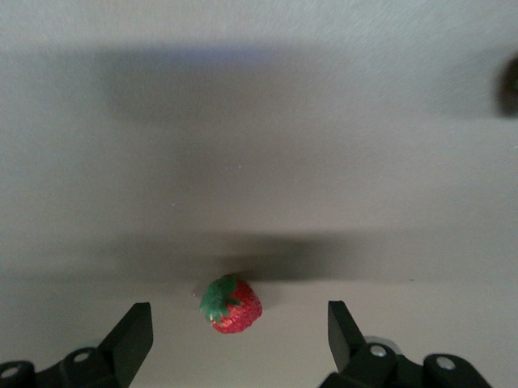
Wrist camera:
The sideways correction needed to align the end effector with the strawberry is 0.6 centimetres left.
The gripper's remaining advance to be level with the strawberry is 1.8 centimetres.
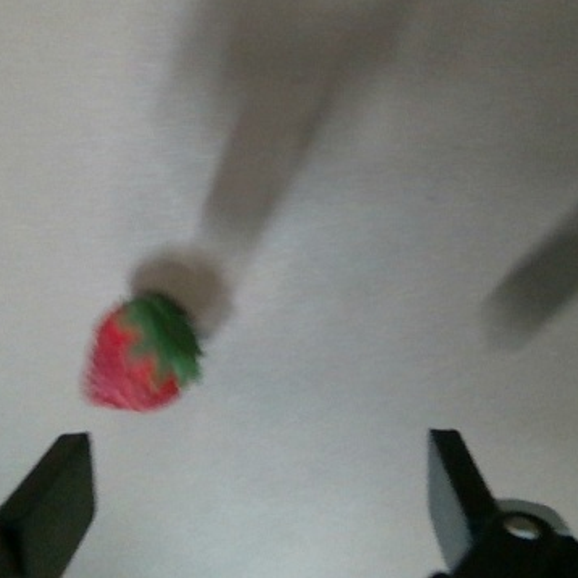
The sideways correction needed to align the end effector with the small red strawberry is 3.6 centimetres left.
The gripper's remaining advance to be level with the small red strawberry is 2.5 centimetres.
